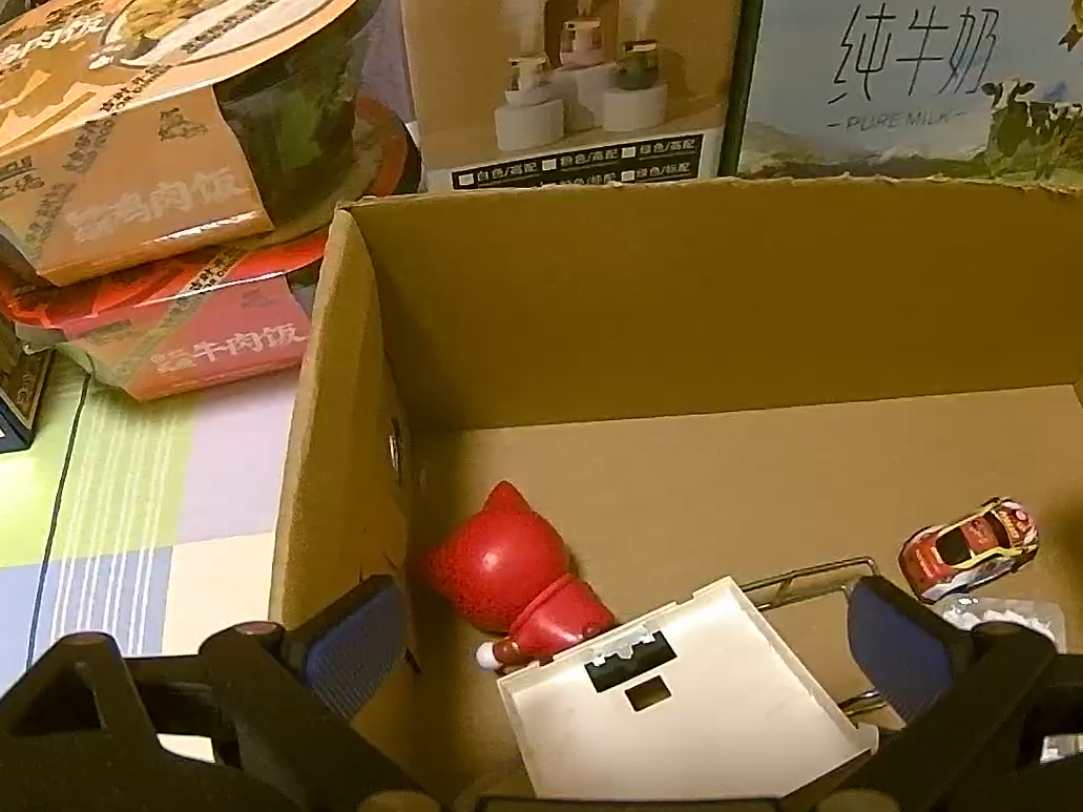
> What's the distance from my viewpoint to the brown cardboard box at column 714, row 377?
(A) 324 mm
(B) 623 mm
A
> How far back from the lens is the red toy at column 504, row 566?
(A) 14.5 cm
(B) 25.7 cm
B
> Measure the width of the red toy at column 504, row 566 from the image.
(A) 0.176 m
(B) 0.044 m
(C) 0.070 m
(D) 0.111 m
B
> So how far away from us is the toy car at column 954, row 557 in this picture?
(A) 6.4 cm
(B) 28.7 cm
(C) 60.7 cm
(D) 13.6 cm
B
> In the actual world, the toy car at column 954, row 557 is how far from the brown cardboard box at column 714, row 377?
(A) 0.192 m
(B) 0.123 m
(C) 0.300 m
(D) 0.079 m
B
